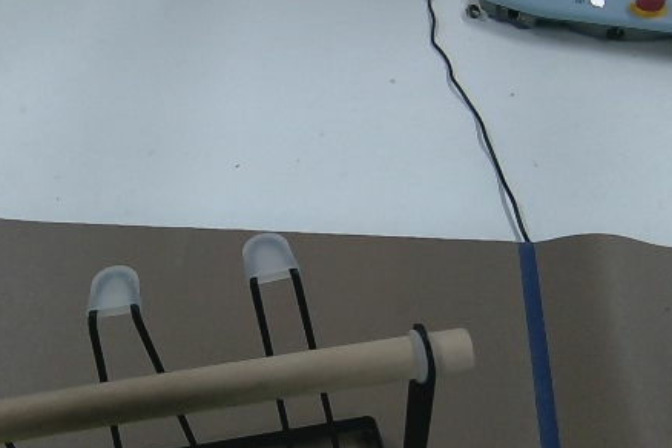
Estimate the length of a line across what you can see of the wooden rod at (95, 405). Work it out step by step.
Actual size ≈ 1.3 cm
Edge pixels: (92, 385), (99, 426)
Size in the image = √((99 - 92)² + (426 - 385)²) = 42 px
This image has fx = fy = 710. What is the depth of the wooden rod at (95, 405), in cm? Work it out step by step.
Distance = focal length × actual size / size in the image = 710 × 1.3 / 42 = 22.0 cm
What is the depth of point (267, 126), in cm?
73.7
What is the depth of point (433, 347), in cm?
22.3
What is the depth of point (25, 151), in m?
0.748
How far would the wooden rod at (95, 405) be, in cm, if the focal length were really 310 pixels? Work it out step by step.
Distance = focal length × actual size / size in the image = 310 × 1.3 / 42 = 9.6 cm
